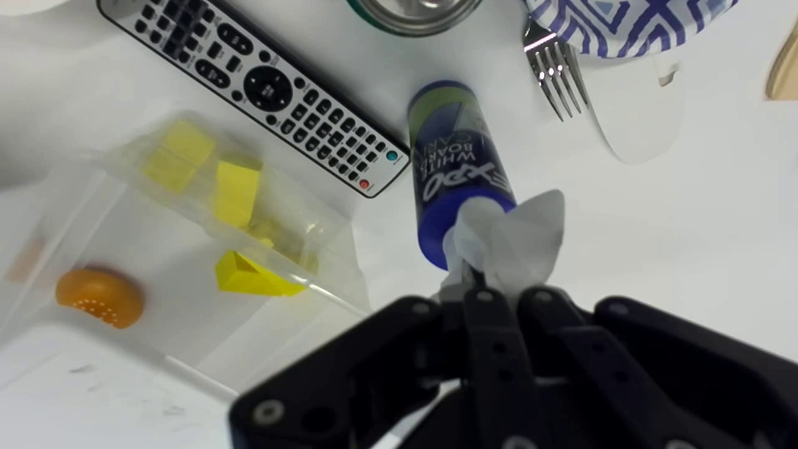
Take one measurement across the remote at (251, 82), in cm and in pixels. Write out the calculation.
True size ≈ 4.8 cm
Edge pixels: (235, 106), (278, 45)
Apparent size = √((278 - 235)² + (106 - 45)²) = 75 px
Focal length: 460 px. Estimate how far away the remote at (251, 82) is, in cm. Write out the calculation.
Distance = focal length · true size / apparent size = 460 · 4.8 / 75 = 29.4 cm
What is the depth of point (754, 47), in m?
0.30
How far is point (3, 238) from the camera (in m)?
0.38
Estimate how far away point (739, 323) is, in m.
0.47
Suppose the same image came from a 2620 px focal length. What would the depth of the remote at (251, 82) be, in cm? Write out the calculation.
Distance = focal length · true size / apparent size = 2620 · 4.8 / 75 = 167.7 cm
